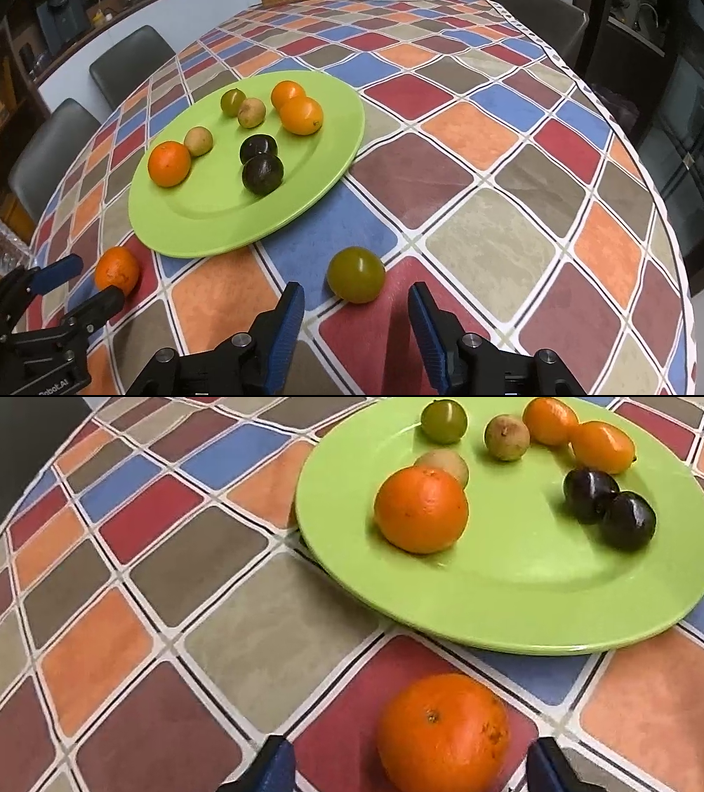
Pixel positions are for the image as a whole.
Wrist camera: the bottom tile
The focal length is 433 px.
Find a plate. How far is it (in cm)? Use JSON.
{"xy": [521, 605], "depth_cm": 15.9}
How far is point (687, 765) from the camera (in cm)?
13.2
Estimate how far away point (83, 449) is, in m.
0.330
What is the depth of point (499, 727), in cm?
12.0
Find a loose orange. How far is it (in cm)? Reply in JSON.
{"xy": [443, 738], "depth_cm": 11.5}
